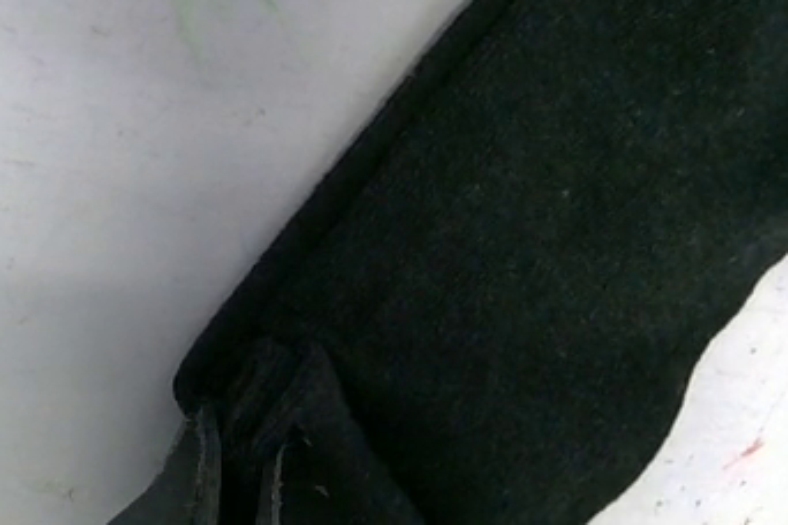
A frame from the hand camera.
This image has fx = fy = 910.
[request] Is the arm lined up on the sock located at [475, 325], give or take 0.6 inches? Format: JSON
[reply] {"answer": false}
